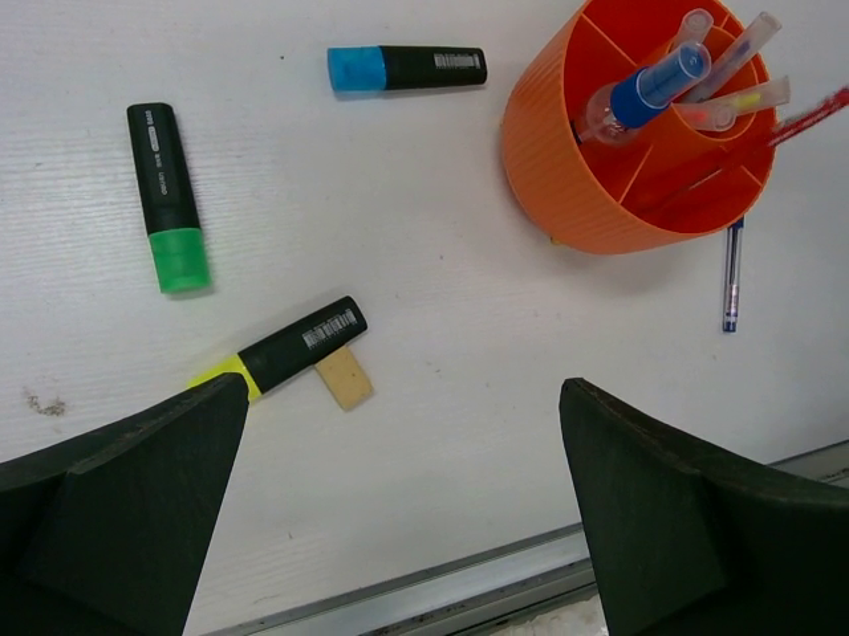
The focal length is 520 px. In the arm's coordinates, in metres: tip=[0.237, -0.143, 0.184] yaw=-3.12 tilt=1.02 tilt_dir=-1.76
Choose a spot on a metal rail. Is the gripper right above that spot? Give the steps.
Metal rail: at (438, 590)
Going straight down, the gripper lands at: (320, 381)
Offset right in the picture ~ 0.079 m
Offset up in the picture ~ -0.133 m
Picture right, in the arm's axes = (cos(yaw), sin(yaw)) = (cos(-3.12), sin(-3.12)) = (-1.000, -0.022)
Picture up, in the arm's axes = (-sin(yaw), cos(yaw)) = (0.022, -1.000)
Move = offset right * picture right + offset up * picture up = 0.079 * (-1.000, -0.022) + (-0.133) * (0.022, -1.000) = (-0.082, 0.131) m
Target = tip + move = (0.237, -0.143) + (-0.082, 0.131) = (0.155, -0.012) m
Distance to move = sqrt((-0.082)**2 + 0.131**2) = 0.155 m
Lined up (within 0.02 m)? 0.155 >= 0.02, so no
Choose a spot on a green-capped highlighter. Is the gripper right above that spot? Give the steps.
Green-capped highlighter: at (167, 196)
Going straight down, the gripper lands at: (320, 381)
Offset right in the picture ~ -0.086 m
Offset up in the picture ~ 0.098 m
Picture right, in the arm's axes = (cos(yaw), sin(yaw)) = (cos(-3.12), sin(-3.12)) = (-1.000, -0.022)
Picture up, in the arm's axes = (-sin(yaw), cos(yaw)) = (0.022, -1.000)
Move = offset right * picture right + offset up * picture up = -0.086 * (-1.000, -0.022) + 0.098 * (0.022, -1.000) = (0.088, -0.096) m
Target = tip + move = (0.237, -0.143) + (0.088, -0.096) = (0.325, -0.239) m
Distance to move = sqrt(0.088**2 + (-0.096)**2) = 0.130 m
Lined up (within 0.02 m)? 0.130 >= 0.02, so no
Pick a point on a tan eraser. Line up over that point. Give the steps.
Tan eraser: at (345, 378)
Going straight down, the gripper lands at: (320, 381)
Offset right in the picture ~ 0.014 m
Offset up in the picture ~ 0.002 m
Picture right, in the arm's axes = (cos(yaw), sin(yaw)) = (cos(-3.12), sin(-3.12)) = (-1.000, -0.022)
Picture up, in the arm's axes = (-sin(yaw), cos(yaw)) = (0.022, -1.000)
Move = offset right * picture right + offset up * picture up = 0.014 * (-1.000, -0.022) + 0.002 * (0.022, -1.000) = (-0.014, -0.002) m
Target = tip + move = (0.237, -0.143) + (-0.014, -0.002) = (0.223, -0.145) m
Distance to move = sqrt((-0.014)**2 + (-0.002)**2) = 0.014 m
Lined up before the move (within 0.02 m)? 0.014 < 0.02, so yes
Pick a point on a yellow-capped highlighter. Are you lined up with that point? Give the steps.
Yellow-capped highlighter: at (285, 347)
Going straight down, the gripper lands at: (320, 381)
Offset right in the picture ~ -0.022 m
Offset up in the picture ~ 0.018 m
Picture right, in the arm's axes = (cos(yaw), sin(yaw)) = (cos(-3.12), sin(-3.12)) = (-1.000, -0.022)
Picture up, in the arm's axes = (-sin(yaw), cos(yaw)) = (0.022, -1.000)
Move = offset right * picture right + offset up * picture up = -0.022 * (-1.000, -0.022) + 0.018 * (0.022, -1.000) = (0.022, -0.018) m
Target = tip + move = (0.237, -0.143) + (0.022, -0.018) = (0.259, -0.161) m
Distance to move = sqrt(0.022**2 + (-0.018)**2) = 0.028 m
Lined up (within 0.02 m)? 0.028 >= 0.02, so no
